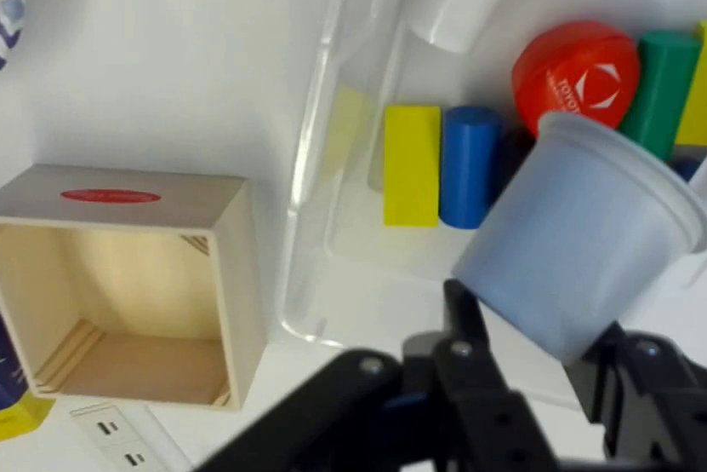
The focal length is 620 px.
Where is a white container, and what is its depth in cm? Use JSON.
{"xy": [595, 221], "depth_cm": 13.6}
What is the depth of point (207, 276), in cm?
41.0
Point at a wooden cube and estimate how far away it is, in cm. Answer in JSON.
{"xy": [119, 248], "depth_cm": 40.3}
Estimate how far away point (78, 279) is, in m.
0.416
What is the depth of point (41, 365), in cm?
39.2
